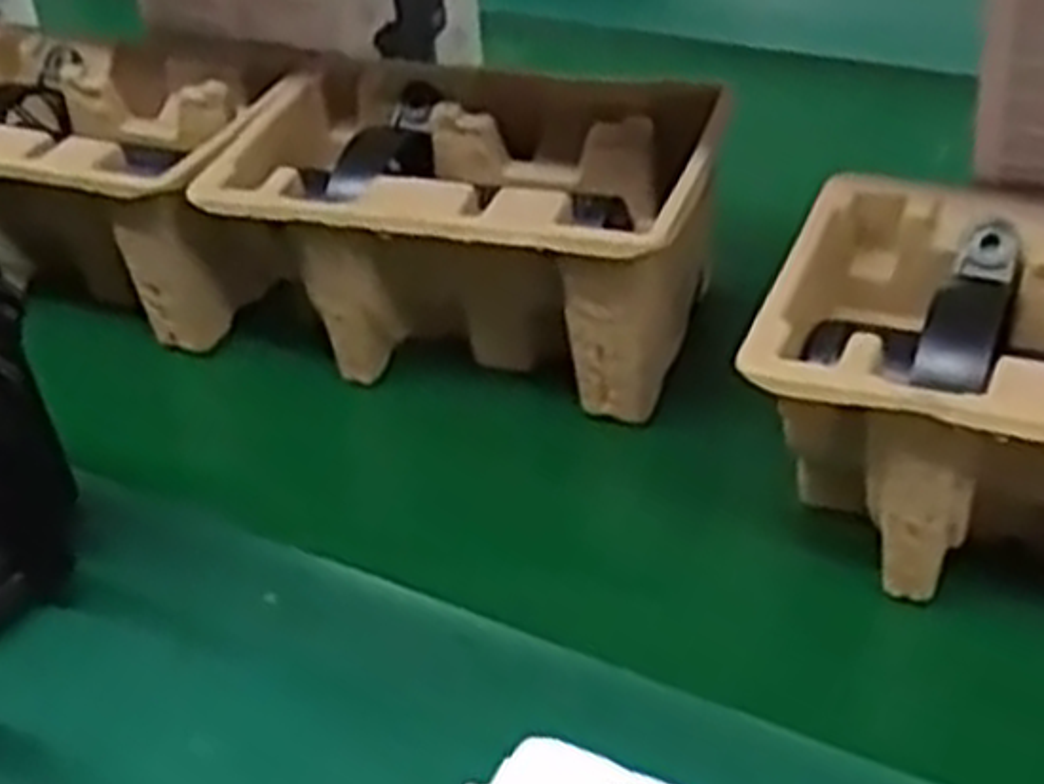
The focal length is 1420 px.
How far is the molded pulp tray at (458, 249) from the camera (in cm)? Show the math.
Endpoints: (186, 190), (711, 261)
Physical size ≈ 25.8 cm
Size in pixels = sqrt((711 - 186)^2 + (261 - 190)^2) = 530 px
Distance from the camera = focal length * physical size / size in pixels = 1420 * 25.8 / 530 = 69.1 cm
